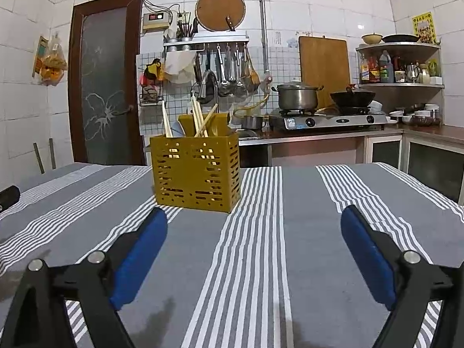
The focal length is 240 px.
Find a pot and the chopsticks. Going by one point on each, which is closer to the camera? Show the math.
Pot: pixel (297, 97), depth: about 134.5 cm
Chopsticks: pixel (198, 120), depth: about 45.1 cm
Compare the depths: 45.1 < 134.5
Closer: chopsticks
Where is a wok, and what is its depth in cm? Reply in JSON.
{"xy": [351, 99], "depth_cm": 138.9}
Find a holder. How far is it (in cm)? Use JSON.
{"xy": [195, 173], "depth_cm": 39.2}
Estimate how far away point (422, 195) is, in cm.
35.0
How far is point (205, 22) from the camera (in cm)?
154.3
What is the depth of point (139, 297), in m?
0.18
